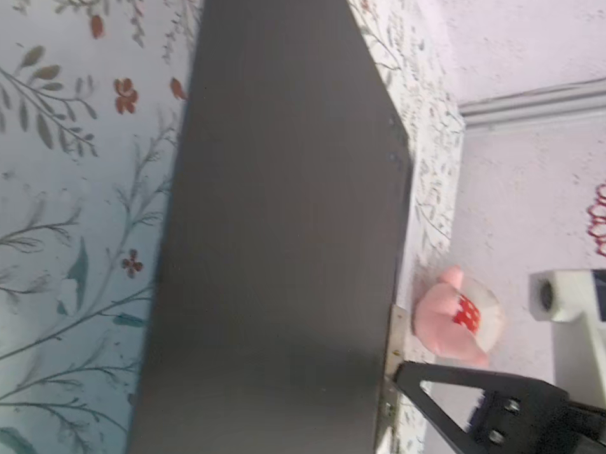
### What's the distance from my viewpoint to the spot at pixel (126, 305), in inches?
Roughly 7.9 inches from the viewpoint.

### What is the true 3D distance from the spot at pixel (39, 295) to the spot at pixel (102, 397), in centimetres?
Roughly 6.2 centimetres.

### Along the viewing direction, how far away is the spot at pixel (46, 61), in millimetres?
The camera is 164 millimetres from the spot at pixel (46, 61).

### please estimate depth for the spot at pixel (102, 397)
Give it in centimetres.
It's 18.7 centimetres away.

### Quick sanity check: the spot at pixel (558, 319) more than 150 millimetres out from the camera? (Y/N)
Y

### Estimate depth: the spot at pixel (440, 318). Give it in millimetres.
It's about 640 millimetres away.

